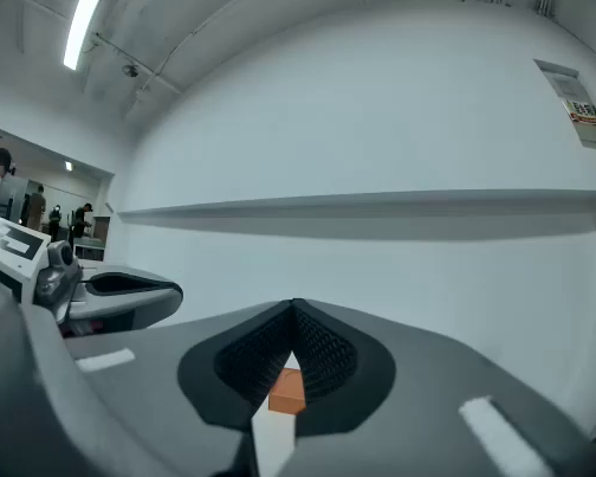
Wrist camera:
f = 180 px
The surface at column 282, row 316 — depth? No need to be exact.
around 10 centimetres

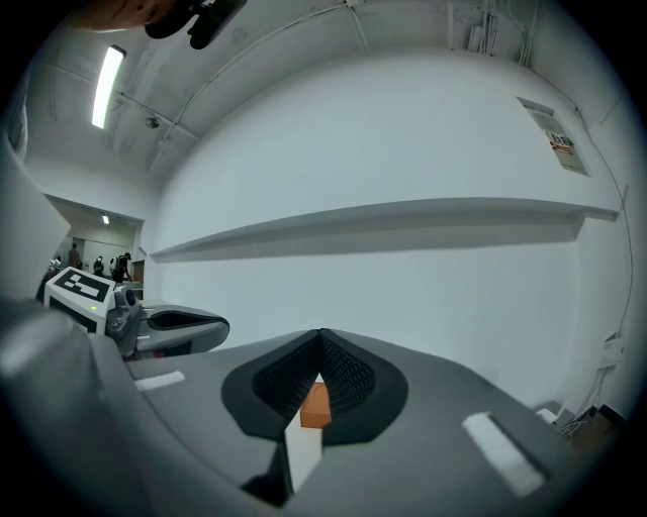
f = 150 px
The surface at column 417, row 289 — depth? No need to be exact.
around 54 centimetres

